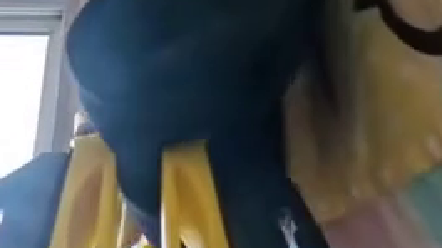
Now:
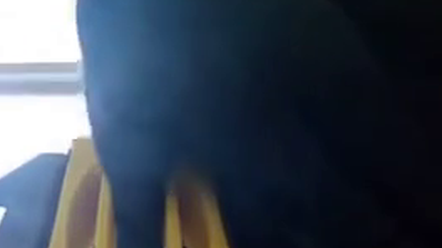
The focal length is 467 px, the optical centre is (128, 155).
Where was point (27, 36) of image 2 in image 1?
out of view
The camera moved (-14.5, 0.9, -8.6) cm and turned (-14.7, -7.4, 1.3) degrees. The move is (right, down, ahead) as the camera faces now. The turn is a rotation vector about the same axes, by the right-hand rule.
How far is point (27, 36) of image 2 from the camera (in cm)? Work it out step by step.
Match in image 1: out of view, so can't triangulate
Estimated depth ≈ 196.8 cm
